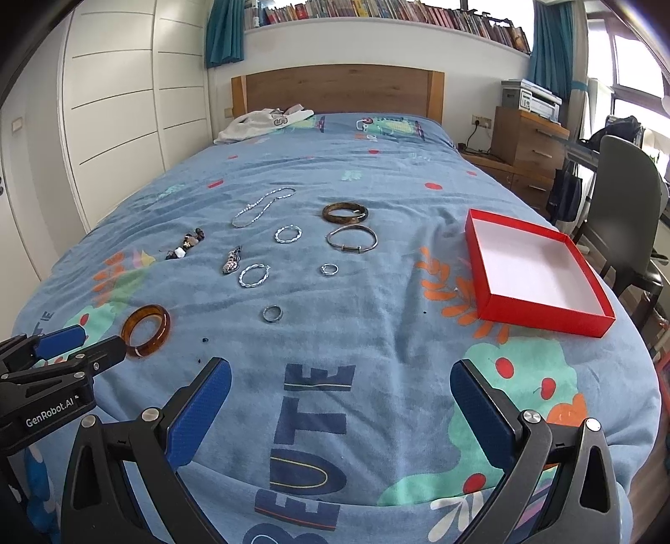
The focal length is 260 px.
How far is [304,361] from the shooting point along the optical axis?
0.718 ft

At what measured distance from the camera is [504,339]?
0.733ft

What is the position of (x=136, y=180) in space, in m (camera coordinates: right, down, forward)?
(-1.154, -0.592, 1.023)

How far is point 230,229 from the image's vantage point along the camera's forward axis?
0.393 metres

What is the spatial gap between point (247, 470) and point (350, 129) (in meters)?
1.478

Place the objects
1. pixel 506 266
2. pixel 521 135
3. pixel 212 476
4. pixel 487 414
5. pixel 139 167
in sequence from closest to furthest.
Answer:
pixel 487 414 < pixel 212 476 < pixel 506 266 < pixel 139 167 < pixel 521 135

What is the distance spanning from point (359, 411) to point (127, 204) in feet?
3.009

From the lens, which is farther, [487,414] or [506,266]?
[506,266]

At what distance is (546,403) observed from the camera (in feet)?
0.524

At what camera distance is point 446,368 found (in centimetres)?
20.7

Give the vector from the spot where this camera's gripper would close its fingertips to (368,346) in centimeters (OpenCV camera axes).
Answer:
(2.4, 1.9, 10.1)

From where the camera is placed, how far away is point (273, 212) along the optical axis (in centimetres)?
42.9

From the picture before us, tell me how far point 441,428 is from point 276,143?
1205 mm

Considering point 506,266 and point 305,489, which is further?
point 506,266

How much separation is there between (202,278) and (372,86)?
179.9 cm

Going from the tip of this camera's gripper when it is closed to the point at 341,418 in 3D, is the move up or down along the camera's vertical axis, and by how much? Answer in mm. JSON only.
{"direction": "down", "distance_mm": 67}

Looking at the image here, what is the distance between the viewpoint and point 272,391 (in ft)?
0.653

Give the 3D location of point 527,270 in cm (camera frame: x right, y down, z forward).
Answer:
(27.5, -2.2, 30.8)

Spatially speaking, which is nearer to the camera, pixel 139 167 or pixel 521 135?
pixel 139 167

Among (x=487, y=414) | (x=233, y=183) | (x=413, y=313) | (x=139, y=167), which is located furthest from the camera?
(x=139, y=167)

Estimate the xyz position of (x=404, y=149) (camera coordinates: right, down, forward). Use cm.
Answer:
(25.8, -55.7, 92.9)

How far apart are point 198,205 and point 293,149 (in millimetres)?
553

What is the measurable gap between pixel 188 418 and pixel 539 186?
2.108m

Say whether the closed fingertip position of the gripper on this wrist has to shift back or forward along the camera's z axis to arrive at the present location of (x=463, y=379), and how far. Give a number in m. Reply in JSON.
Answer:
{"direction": "back", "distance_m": 0.035}

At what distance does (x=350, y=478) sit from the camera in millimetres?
150

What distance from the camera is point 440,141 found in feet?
3.916

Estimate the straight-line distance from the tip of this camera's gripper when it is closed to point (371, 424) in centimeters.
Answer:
8.7
